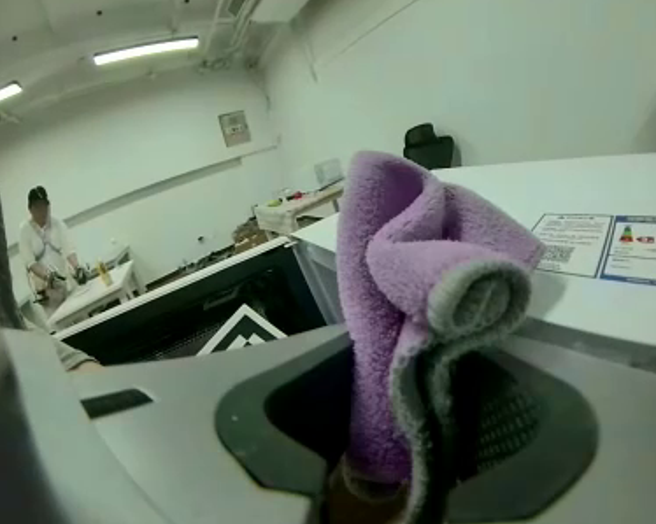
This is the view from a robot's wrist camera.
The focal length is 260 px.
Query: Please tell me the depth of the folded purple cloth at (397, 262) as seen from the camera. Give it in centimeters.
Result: 8.1 cm.
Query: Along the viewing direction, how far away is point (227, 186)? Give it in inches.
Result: 177.2 in.
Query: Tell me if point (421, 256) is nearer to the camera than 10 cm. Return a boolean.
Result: True
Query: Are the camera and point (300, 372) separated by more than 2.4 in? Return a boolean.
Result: True
